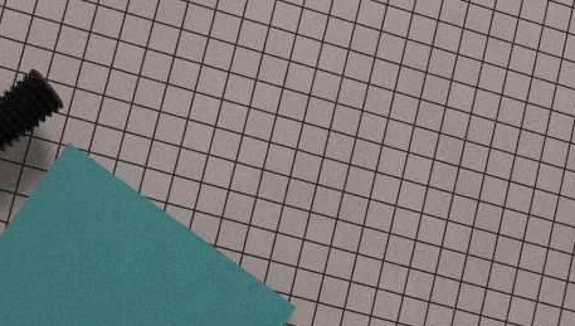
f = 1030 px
Is point (72, 258) more than 60 centimeters from where the picture was taken?
A) Yes
B) No
B)
the depth at point (303, 210)?
A) 17.1 centimeters
B) 35.6 centimeters
B)
Estimate the distance between the camera and point (529, 218).
A) 37.7 centimeters
B) 18.2 centimeters
C) 8.8 centimeters
D) 78.0 centimeters
A)
How far is point (87, 139) away from point (233, 13)?
A) 3.9 centimeters
B) 6.7 centimeters
C) 11.5 centimeters
B)
Point (452, 183) from point (72, 258), distance?
A) 13.6 centimeters
B) 8.3 centimeters
A)
How far does the camera sit from point (452, 183)?
A) 37.0 centimeters
B) 66.0 centimeters
A)
